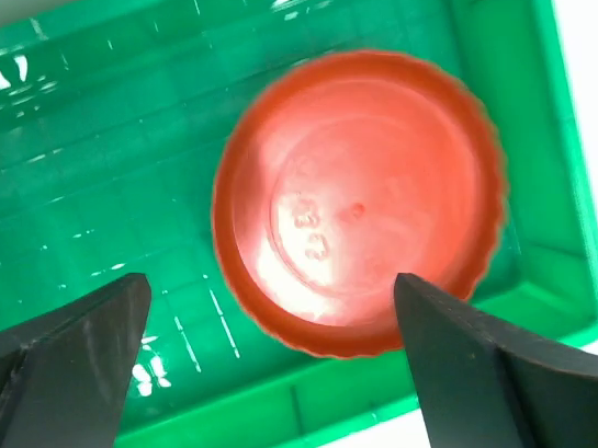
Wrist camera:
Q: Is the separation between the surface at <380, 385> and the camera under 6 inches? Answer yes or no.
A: No
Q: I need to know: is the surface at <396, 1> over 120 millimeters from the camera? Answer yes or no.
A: Yes
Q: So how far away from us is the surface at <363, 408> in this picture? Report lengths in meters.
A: 0.232 meters
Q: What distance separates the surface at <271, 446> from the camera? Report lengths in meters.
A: 0.227 meters
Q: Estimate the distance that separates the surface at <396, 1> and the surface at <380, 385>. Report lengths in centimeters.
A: 22.2 centimeters
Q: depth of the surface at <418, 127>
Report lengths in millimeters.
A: 242 millimeters
